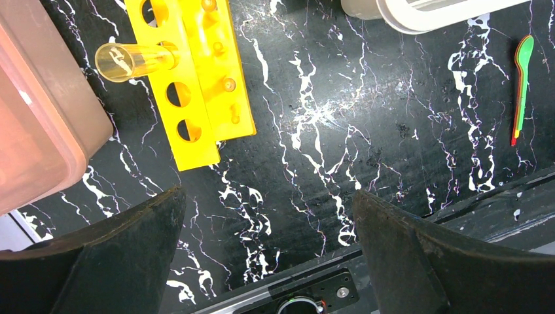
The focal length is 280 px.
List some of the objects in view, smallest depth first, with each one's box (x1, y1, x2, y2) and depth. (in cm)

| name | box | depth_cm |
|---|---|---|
| yellow plastic test tube | [95, 43, 178, 82] | 13.7 |
| pink plastic container | [0, 0, 113, 215] | 20.5 |
| yellow test tube rack | [107, 0, 256, 171] | 23.6 |
| green plastic spoon | [515, 35, 534, 133] | 34.0 |

